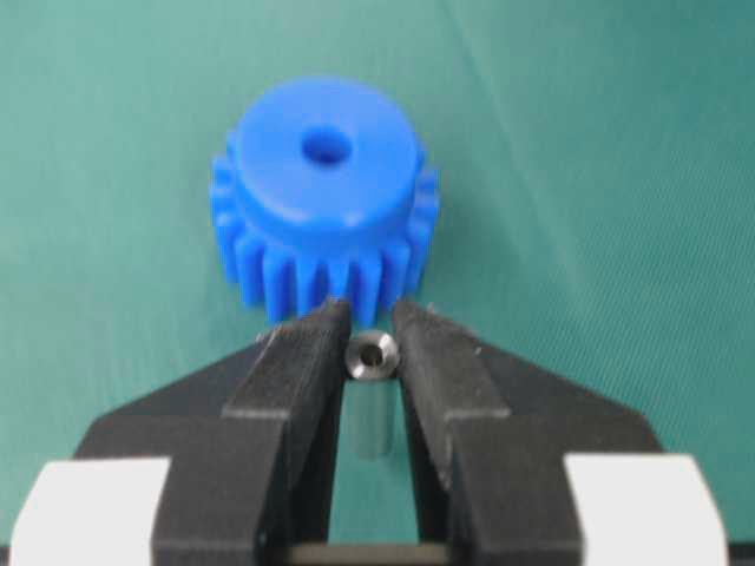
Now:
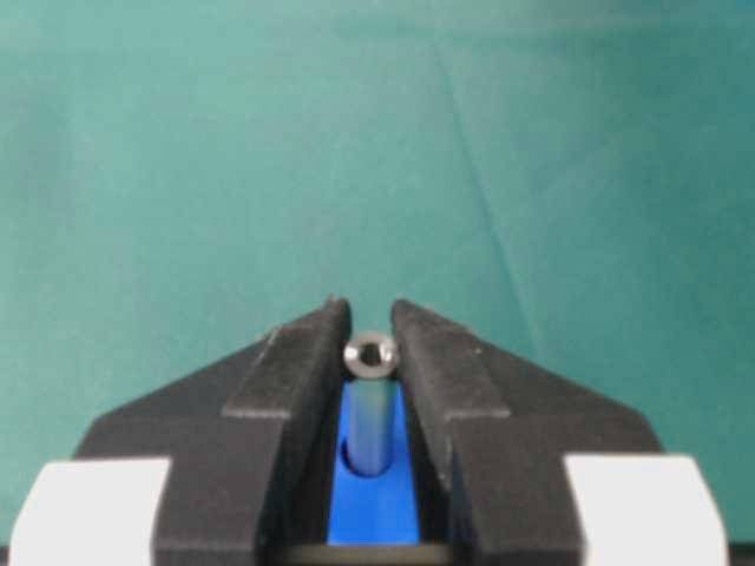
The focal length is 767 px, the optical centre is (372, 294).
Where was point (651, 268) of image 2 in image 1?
[606, 49]
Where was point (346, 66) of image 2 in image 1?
out of view
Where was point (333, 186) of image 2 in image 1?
out of view
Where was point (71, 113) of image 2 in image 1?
out of view
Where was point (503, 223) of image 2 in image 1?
[460, 19]
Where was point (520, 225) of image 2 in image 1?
[477, 20]
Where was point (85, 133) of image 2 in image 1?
out of view
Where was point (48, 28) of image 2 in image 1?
out of view
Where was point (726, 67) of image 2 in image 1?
out of view
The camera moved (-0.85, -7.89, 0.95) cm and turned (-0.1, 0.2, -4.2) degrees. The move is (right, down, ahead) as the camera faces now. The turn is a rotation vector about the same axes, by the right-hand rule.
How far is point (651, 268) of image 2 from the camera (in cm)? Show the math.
Same point in image 1: (606, 49)
Lens distortion: small
With the camera's turn undone = (606, 49) rotated by (0.1, -0.2, 4.2) degrees = (621, 65)
Shift in y = 65 - 268 = -203 px
Pixels from centre = 65 - 294 = -229 px
Depth = (focal length * move down - pixels from centre * move ahead) / shift = (767 * (-7.89) - (-229) * 0.95) / (-203) = (-6051.63 - (-217.55)) / (-203) = -5834.08 / (-203) = 28.7 cm
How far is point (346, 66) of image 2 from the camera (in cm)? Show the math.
Same point in image 1: out of view, so can't triangulate
Depth by eye ~ 32.4 cm
